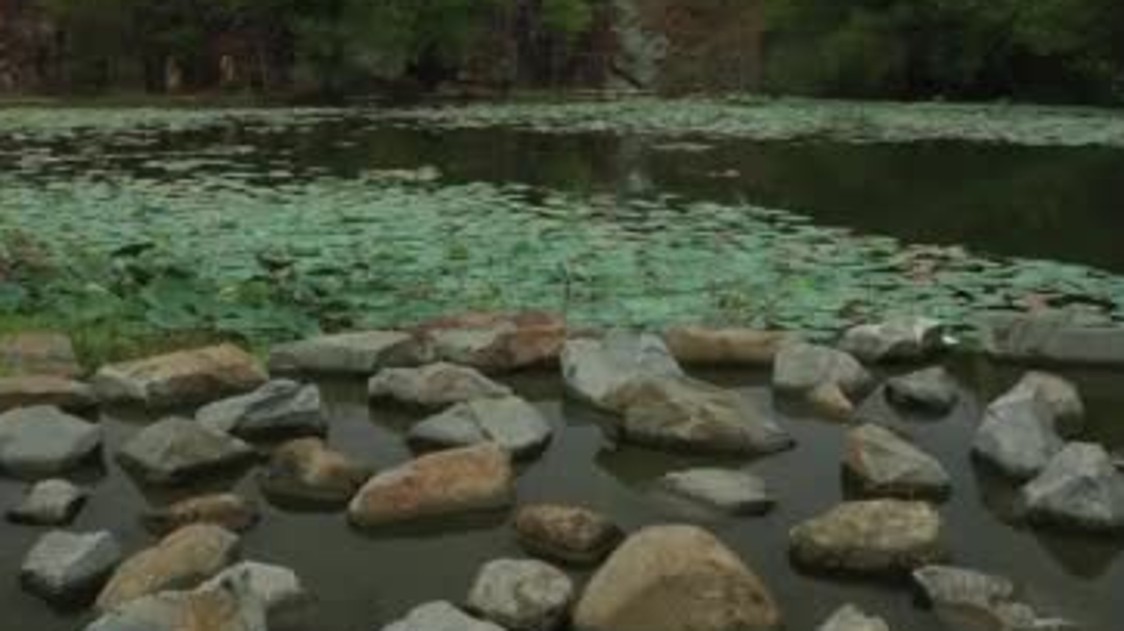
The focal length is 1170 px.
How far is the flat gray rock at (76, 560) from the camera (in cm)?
446.5
